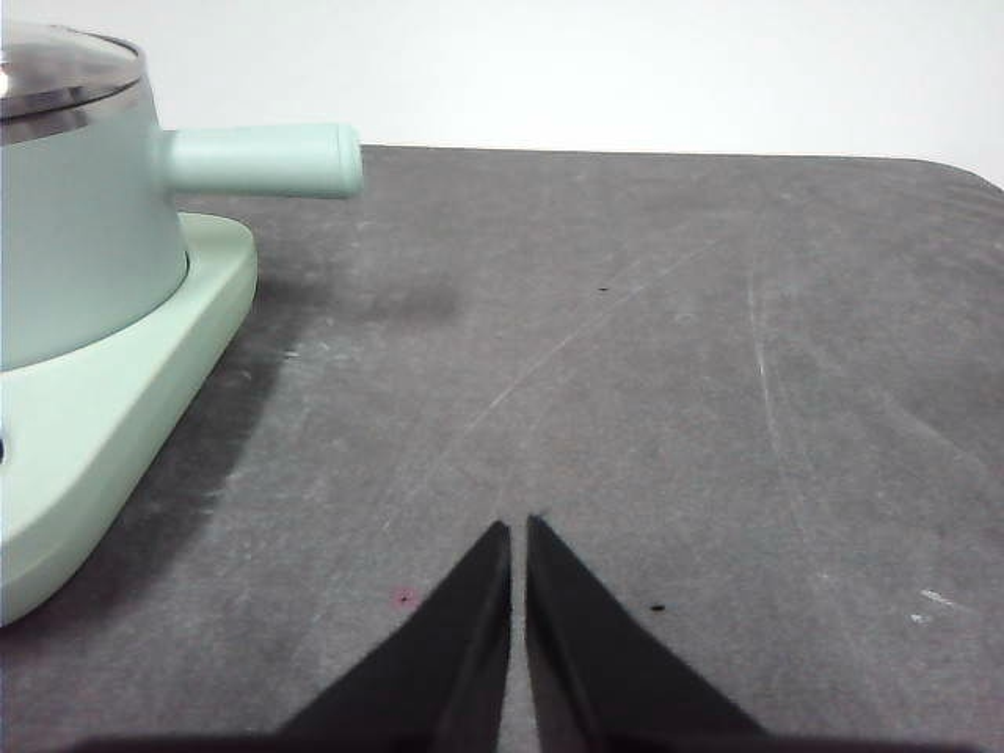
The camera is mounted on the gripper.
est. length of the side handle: 79 mm
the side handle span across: 28 mm
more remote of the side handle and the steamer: the side handle
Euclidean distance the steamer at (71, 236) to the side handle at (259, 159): 78 mm
